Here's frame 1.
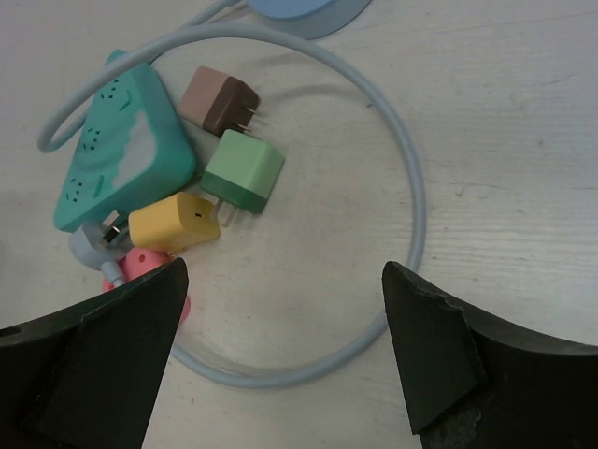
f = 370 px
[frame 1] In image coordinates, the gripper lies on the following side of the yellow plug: right.
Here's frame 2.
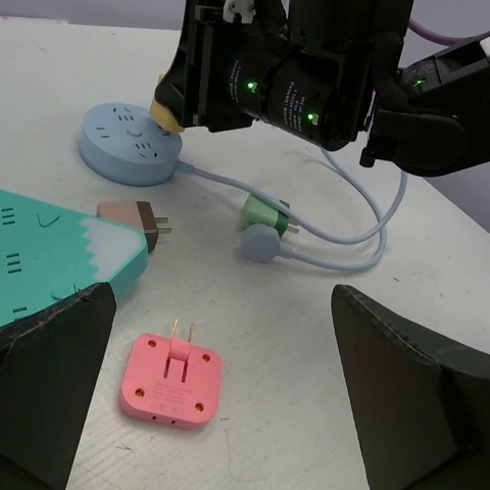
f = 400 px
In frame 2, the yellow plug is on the left.
